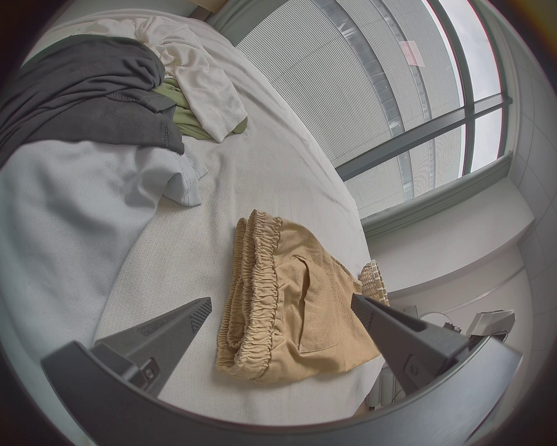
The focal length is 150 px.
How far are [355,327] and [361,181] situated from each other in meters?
1.43

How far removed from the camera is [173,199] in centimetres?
11.8

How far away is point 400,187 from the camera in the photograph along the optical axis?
1346 mm

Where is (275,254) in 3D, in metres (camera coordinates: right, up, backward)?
(-0.002, -0.032, -0.151)

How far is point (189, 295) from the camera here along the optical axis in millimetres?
107

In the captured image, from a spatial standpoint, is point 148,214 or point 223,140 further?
point 223,140

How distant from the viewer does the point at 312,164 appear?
544mm

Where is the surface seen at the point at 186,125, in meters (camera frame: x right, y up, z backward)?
(-0.116, 0.125, -0.153)

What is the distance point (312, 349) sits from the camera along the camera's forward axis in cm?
13.4

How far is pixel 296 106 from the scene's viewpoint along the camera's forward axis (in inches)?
40.14

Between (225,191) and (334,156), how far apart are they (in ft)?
4.66

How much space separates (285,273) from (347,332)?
8.21 inches

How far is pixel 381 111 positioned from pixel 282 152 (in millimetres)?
1261

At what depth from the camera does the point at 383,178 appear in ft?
4.24

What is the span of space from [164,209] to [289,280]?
5.44 inches

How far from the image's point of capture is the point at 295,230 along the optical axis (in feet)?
0.62

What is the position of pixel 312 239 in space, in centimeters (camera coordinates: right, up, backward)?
(5.5, -2.6, -23.5)

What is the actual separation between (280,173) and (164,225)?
0.811ft

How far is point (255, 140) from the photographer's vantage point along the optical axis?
0.28m

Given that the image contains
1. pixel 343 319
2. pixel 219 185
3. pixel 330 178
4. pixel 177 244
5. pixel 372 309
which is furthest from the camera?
pixel 330 178

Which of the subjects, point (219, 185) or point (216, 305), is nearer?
point (216, 305)

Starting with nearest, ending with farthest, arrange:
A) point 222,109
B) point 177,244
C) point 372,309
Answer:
point 372,309, point 177,244, point 222,109

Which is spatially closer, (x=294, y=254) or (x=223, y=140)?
(x=294, y=254)
